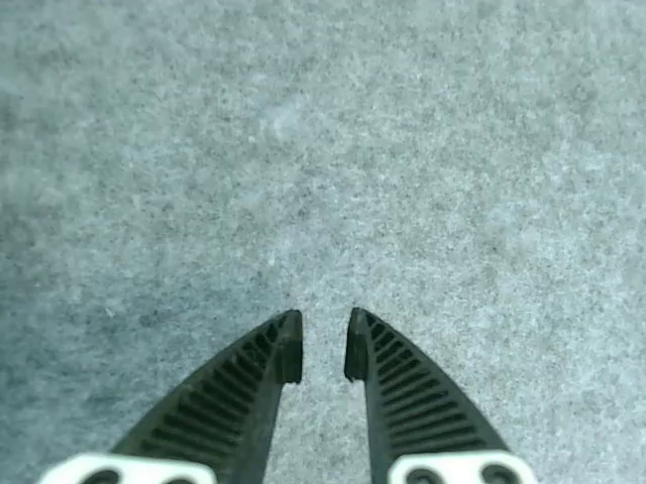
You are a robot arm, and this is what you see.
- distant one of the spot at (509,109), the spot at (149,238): the spot at (509,109)
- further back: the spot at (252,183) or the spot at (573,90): the spot at (573,90)
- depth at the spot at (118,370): 143 mm
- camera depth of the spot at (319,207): 171 mm
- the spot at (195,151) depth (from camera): 161 mm
